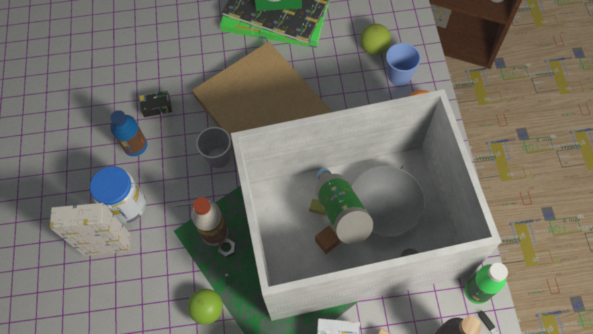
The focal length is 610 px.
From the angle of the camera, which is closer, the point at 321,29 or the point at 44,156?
the point at 44,156

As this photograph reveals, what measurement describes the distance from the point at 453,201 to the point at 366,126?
0.221 metres

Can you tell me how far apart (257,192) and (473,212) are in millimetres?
449

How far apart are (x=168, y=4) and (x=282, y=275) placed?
0.737m

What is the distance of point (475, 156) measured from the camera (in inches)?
90.25

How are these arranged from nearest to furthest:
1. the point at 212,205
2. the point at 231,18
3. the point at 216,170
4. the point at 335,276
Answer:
the point at 335,276 < the point at 212,205 < the point at 216,170 < the point at 231,18

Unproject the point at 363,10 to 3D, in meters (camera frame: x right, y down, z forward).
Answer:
(0.161, -0.379, 1.472)

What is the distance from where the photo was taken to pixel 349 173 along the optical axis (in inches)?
50.89

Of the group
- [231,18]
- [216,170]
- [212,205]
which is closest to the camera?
[212,205]

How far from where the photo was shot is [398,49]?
1.351 meters

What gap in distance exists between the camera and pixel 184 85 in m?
1.399

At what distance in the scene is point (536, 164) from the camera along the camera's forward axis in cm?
227.0

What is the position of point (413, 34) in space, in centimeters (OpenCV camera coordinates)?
(27.7, -31.4, 143.9)

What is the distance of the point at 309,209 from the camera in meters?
1.245

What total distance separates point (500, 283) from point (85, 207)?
747mm

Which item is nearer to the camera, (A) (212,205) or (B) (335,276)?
(B) (335,276)

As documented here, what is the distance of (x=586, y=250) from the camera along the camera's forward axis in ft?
6.990

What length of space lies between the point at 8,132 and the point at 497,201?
1.632 m

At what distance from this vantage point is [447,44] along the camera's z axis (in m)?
2.485

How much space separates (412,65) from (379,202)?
33.2 centimetres

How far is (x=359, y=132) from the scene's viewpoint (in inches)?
46.47

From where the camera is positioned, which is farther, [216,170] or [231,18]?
[231,18]

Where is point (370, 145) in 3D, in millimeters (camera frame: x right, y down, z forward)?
(152, -44, 1244)
